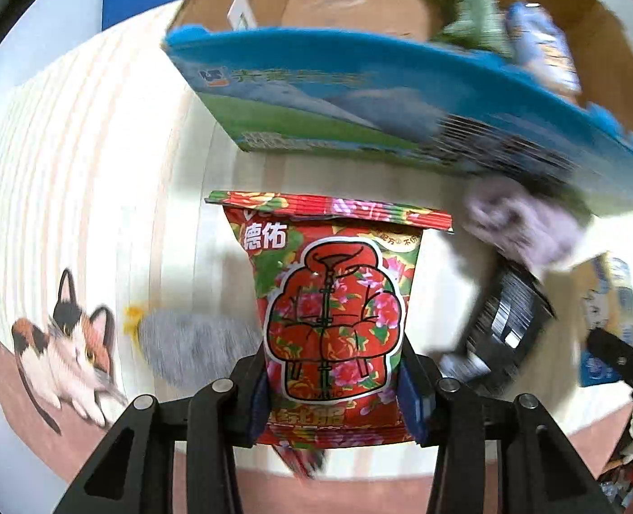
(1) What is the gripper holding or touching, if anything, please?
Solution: A red floral packet
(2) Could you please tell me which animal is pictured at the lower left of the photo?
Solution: A cat
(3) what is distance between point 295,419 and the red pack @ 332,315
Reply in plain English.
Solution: Looks like 4.1 centimeters.
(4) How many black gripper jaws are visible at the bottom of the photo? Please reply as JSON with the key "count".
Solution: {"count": 2}
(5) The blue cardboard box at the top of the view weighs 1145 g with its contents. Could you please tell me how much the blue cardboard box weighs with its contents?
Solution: 1145 g
